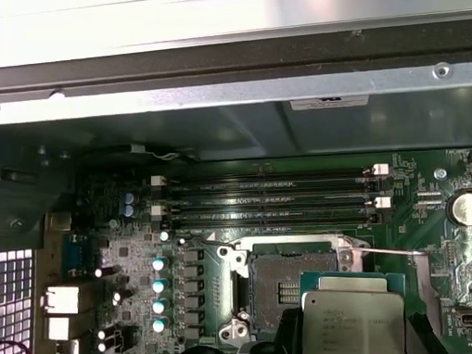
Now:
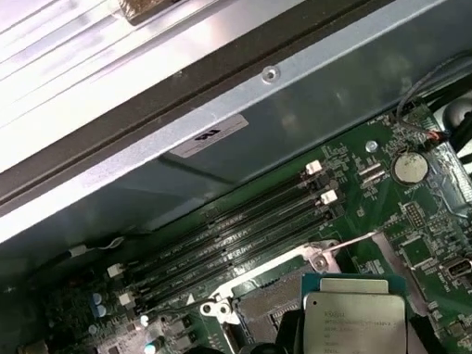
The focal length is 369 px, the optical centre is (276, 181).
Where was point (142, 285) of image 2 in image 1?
[173, 205]
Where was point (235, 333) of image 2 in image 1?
[239, 284]
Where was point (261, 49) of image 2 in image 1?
[445, 44]
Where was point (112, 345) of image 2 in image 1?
[125, 245]
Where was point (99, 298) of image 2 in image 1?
[131, 199]
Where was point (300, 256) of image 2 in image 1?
[329, 243]
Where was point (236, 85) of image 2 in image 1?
[405, 66]
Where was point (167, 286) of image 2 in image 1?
[196, 216]
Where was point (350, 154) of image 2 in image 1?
[417, 172]
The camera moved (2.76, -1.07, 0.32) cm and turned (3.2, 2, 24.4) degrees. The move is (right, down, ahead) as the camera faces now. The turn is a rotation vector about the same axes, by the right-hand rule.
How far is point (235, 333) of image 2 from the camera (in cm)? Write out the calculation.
Match in image 1: (239, 284)
Lens distortion: small
With the camera's turn undone = (239, 284) rotated by (-3.2, -2, -24.4) degrees = (277, 315)
Shift in x = 277 - 235 = 42 px
Pixels from centre = 277 - 276 = 1 px
Depth = (focal length × move right - pixels from centre × move ahead) / shift = (369 × 2.76 - 1 × 0.32) / 42 = (1018.44 - 0.32) / 42 = 1018.12 / 42 = 24.2 cm
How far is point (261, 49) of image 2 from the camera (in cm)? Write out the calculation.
Match in image 1: (445, 44)
Lens distortion: small
With the camera's turn undone = (445, 44) rotated by (-3.2, -2, -24.4) degrees = (362, 15)
Shift in x = 362 - 261 = 101 px
Pixels from centre = 362 - 276 = 86 px
Depth = (focal length × move right - pixels from centre × move ahead) / shift = (369 × 2.76 - 86 × 0.32) / 101 = (1018.44 - 27.52) / 101 = 990.92 / 101 = 9.8 cm
